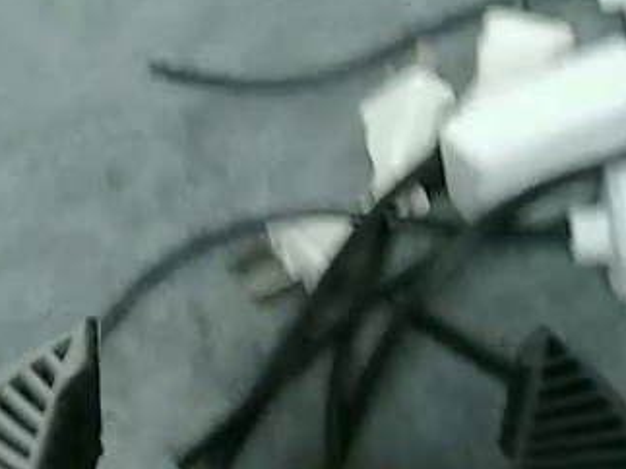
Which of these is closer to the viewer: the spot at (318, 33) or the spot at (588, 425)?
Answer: spot at (588, 425)
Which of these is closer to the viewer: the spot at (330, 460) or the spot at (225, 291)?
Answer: spot at (330, 460)
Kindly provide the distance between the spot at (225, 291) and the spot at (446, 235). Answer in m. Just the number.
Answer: 0.057
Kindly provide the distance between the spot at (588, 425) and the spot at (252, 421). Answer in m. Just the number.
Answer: 0.108
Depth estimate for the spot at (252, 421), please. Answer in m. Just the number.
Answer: 0.203
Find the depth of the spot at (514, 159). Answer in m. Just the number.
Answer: 0.207
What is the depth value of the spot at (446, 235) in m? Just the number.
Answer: 0.223
